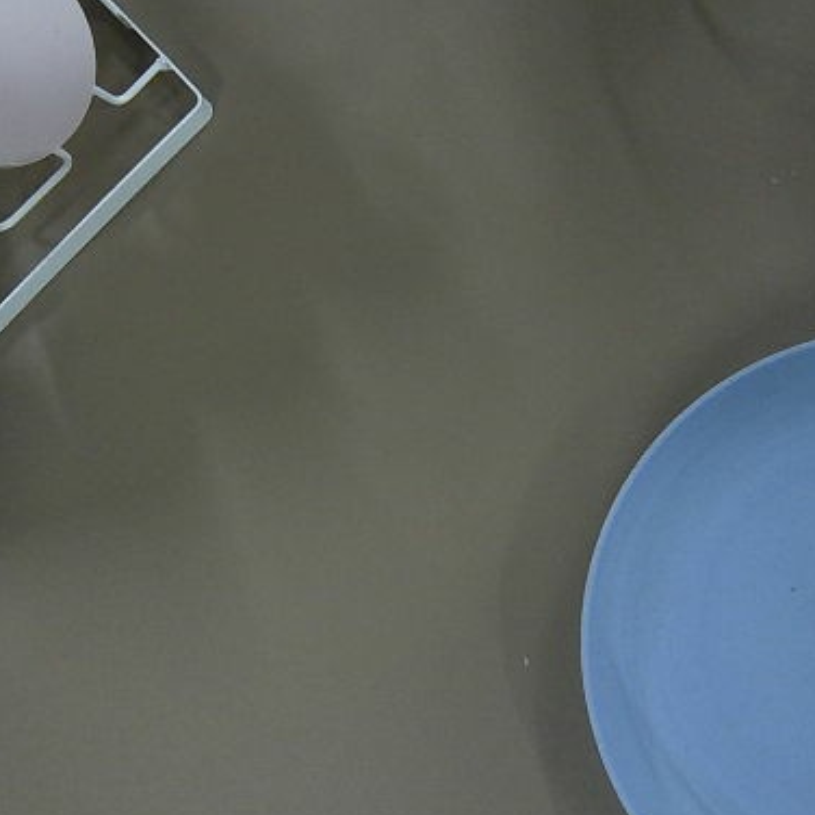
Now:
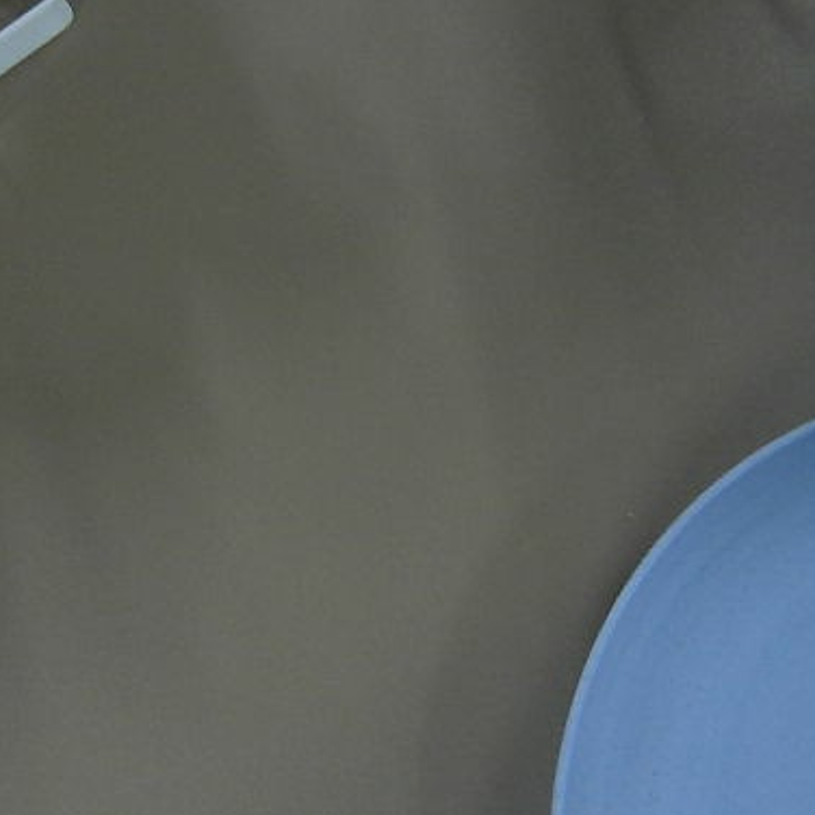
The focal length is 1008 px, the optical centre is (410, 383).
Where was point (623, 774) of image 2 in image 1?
[632, 610]
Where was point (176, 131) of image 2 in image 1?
[294, 189]
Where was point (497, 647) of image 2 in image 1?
[544, 531]
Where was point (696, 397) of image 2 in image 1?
[676, 349]
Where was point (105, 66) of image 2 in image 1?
[240, 146]
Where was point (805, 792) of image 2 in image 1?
[760, 616]
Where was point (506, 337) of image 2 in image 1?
[537, 317]
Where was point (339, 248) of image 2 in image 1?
[415, 263]
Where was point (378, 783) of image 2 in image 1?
[470, 625]
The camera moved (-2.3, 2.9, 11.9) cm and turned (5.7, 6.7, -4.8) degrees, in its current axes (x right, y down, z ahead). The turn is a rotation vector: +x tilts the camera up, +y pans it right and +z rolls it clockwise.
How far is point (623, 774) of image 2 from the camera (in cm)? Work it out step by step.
Match in image 1: (632, 610)
Lens distortion: small
Corrected for the turn = (632, 610) rotated by (-5.7, -6.7, 4.8) degrees = (491, 726)
Disparity in x = 491 - 623 = -132 px
Pixels from centre = 491 - 410 = 81 px
Depth = (focal length * move right - pixels from centre * move ahead) / disparity = (1008 * (-2.3) - 81 * 11.9) / (-132) = (-2318.4 - 963.9) / (-132) = -3282.3 / (-132) = 24.9 cm
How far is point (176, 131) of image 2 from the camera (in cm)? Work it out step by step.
Match in image 1: (294, 189)
Lens distortion: small
Corrected for the turn = (294, 189) rotated by (-5.7, -6.7, 4.8) degrees = (188, 275)
Disparity in y = 275 - 131 = 144 px
Pixels from centre = 275 - 383 = -108 px
Depth = (focal length * move down - pixels from centre * move ahead) / disparity = (1008 * 2.9 - (-108) * 11.9) / 144 = (2923.2 - (-1285.2)) / 144 = 4208.4 / 144 = 29.2 cm
